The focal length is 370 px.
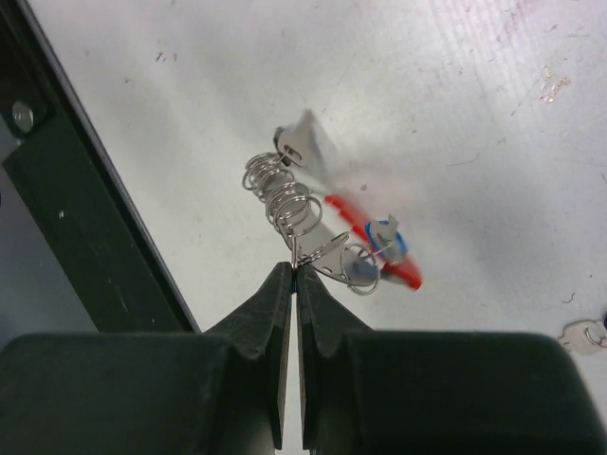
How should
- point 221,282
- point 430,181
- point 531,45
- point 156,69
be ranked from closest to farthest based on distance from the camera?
point 531,45, point 430,181, point 156,69, point 221,282

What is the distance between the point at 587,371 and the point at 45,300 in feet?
1.898

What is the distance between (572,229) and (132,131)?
0.355m

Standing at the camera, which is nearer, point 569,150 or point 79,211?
point 569,150

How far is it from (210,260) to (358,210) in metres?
0.154

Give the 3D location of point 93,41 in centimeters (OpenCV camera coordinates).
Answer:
(-18.4, -16.4, 32.7)

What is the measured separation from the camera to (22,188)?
16.79 inches

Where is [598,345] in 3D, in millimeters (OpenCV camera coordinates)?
(197, 79, 244)

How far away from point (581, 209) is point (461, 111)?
0.094 m

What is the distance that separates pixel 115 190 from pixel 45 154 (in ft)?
0.312

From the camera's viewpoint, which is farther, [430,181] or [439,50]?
[430,181]

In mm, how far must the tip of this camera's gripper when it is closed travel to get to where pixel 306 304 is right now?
50

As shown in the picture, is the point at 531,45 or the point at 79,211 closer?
the point at 531,45

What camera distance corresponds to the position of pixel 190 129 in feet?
1.037

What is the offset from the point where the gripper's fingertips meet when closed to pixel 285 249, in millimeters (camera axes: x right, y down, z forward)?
(-10, 1, 167)

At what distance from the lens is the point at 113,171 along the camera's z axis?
1.203ft

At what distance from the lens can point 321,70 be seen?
259mm

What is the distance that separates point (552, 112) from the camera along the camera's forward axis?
216 millimetres

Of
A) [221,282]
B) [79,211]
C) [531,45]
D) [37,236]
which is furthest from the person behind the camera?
[37,236]

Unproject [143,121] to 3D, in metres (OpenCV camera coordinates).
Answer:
(-0.141, -0.094, 0.332)

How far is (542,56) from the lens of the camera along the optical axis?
0.688ft

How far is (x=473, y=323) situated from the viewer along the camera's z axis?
0.273 m

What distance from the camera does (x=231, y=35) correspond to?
0.906 feet

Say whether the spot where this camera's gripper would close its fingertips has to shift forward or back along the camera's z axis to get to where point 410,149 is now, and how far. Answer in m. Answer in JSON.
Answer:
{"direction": "forward", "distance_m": 0.104}

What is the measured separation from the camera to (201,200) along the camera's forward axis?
335 millimetres

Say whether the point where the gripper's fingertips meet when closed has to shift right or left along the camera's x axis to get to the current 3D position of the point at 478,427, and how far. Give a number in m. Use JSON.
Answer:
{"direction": "right", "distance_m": 0.017}

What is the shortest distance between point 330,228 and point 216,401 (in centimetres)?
25.8
